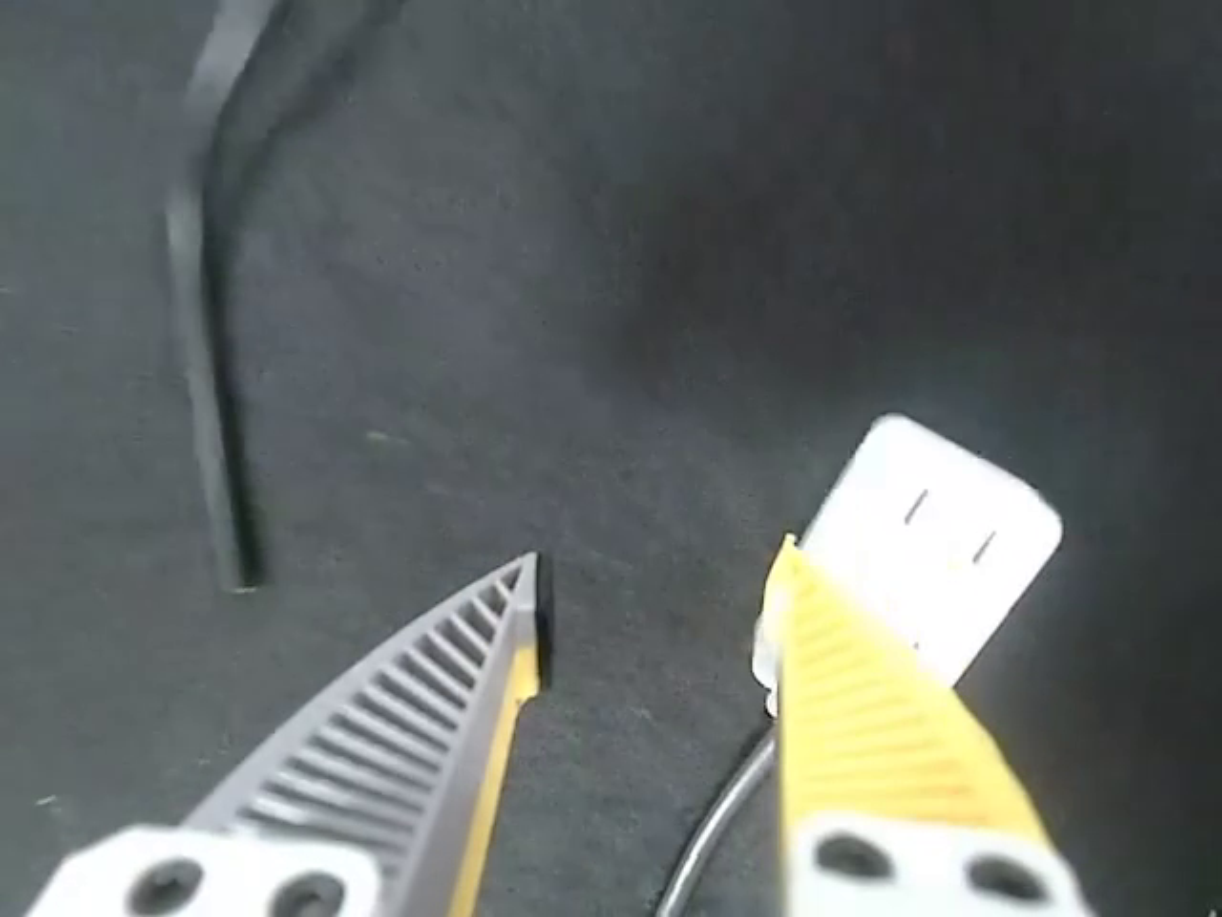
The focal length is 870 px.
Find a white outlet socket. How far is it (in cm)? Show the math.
Pixel: (940, 545)
Opposite edges: (840, 473), (1014, 604)
Apparent span = √((1014 - 840)² + (604 - 473)²) = 218 px
Actual span ≈ 3.4 cm
Distance from the camera = focal length × actual span / apparent span = 870 × 3.4 / 218 = 13.6 cm
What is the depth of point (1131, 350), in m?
0.139
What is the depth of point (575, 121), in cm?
14.4
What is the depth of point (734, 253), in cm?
14.5
